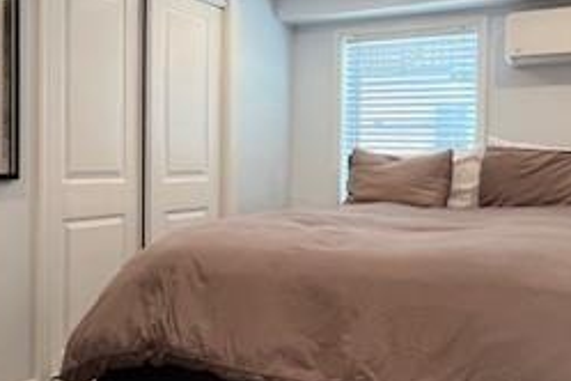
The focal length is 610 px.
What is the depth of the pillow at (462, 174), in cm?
347.8
